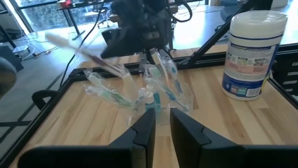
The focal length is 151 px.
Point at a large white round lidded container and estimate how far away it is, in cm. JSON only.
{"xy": [251, 51], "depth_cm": 33.4}
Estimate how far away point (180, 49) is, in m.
0.725
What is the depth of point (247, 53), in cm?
34.2
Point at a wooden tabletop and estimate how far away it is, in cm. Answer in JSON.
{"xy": [242, 131], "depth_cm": 35.0}
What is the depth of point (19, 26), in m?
3.899
